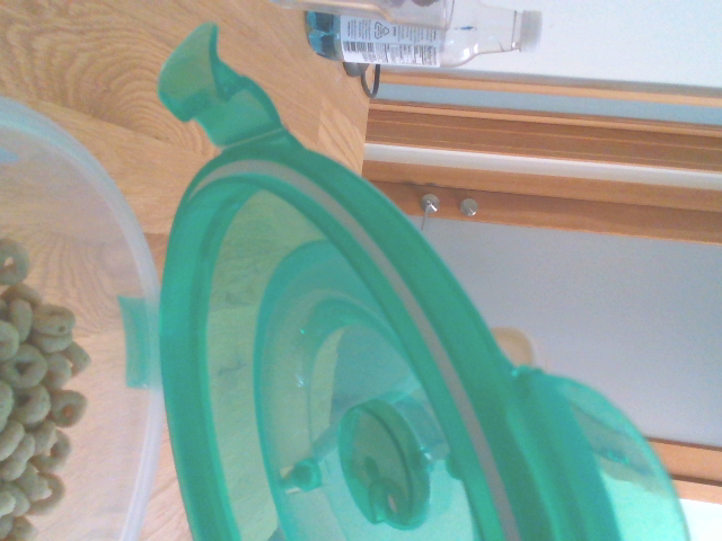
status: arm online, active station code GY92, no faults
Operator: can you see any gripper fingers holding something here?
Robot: no, no gripper fingers are visible
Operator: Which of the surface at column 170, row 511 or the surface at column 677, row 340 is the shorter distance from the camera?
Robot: The surface at column 170, row 511.
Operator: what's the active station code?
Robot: GY92
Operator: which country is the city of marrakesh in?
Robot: marrakesh is in morocco.
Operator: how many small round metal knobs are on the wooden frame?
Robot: two
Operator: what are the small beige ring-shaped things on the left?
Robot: they look like pieces of o-shaped cereal.
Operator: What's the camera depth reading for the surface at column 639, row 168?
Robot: ~2.20 metres.
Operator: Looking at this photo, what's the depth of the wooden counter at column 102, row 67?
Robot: ~0.34 metres.
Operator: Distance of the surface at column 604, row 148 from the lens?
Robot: ~2.14 metres.
